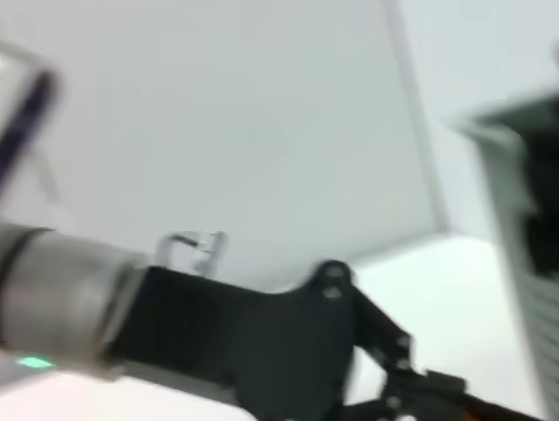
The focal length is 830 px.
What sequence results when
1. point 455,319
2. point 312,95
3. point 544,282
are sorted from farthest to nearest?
point 312,95 > point 455,319 > point 544,282

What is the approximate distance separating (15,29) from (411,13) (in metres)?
0.388

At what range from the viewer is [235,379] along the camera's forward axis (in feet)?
0.967

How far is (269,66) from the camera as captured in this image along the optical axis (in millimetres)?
836

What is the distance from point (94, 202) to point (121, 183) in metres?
0.031

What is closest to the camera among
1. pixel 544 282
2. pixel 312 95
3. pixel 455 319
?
pixel 544 282

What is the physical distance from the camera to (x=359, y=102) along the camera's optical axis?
0.873m

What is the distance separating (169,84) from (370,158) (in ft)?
0.741

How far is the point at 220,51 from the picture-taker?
0.818 metres

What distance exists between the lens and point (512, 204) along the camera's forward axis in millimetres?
365

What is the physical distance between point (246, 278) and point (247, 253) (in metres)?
0.026

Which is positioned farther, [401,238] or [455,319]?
[401,238]

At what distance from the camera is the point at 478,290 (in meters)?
0.756

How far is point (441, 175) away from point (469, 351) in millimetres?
303

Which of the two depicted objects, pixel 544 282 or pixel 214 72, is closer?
pixel 544 282

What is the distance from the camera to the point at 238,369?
0.971 ft

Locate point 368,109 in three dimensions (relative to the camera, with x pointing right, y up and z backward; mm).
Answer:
(95, 107, -878)

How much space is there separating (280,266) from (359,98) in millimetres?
195

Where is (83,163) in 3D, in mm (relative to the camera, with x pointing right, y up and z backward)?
(-182, 44, -793)

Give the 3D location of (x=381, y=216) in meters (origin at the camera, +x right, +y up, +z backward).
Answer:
(0.111, -0.007, -0.900)

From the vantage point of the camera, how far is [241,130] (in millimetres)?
837

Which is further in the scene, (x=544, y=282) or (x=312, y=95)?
(x=312, y=95)

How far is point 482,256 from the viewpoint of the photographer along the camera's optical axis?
845 millimetres
